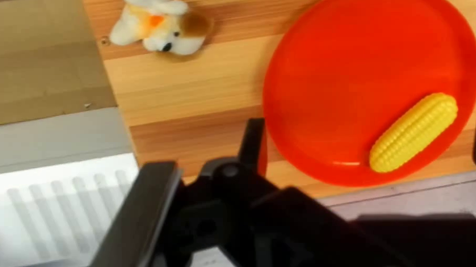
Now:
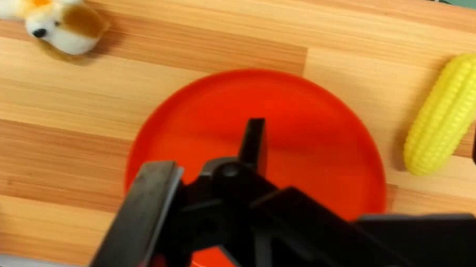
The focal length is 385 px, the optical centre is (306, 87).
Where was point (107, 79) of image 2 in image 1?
[219, 64]
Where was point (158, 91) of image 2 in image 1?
[265, 60]
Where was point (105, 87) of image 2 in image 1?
[220, 72]
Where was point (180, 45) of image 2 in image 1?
[272, 16]
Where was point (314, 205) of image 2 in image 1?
on the gripper
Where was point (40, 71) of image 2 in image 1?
[161, 76]
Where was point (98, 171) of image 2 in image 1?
[234, 138]
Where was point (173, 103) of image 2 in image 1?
[282, 66]
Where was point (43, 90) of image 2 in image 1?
[169, 90]
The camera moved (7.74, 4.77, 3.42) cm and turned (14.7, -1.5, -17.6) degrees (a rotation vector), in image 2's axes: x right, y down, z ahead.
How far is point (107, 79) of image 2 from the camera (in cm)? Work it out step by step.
In image 1: (219, 64)
Lens distortion: small
With the camera's turn undone = (219, 64) rotated by (-14.7, 1.5, 17.6) degrees = (225, 138)
Parallax in x = 225 − 107 = 118 px
Pixels from centre = 225 − 306 = -81 px
Depth = (focal length × move right − pixels from centre × move ahead) ÷ parallax = (385 × 7.74 − (-81) × 3.42) ÷ 118 = (2979.9 − (-277.02)) ÷ 118 = 3256.92 ÷ 118 = 27.6 cm
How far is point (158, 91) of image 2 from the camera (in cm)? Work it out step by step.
In image 1: (265, 60)
Lens distortion: small
With the camera's turn undone = (265, 60) rotated by (-14.7, 1.5, 17.6) degrees = (270, 148)
Parallax in x = 270 − 158 = 112 px
Pixels from centre = 270 − 306 = -36 px
Depth = (focal length × move right − pixels from centre × move ahead) ÷ parallax = (385 × 7.74 − (-36) × 3.42) ÷ 112 = (2979.9 − (-123.12)) ÷ 112 = 3103.02 ÷ 112 = 27.7 cm
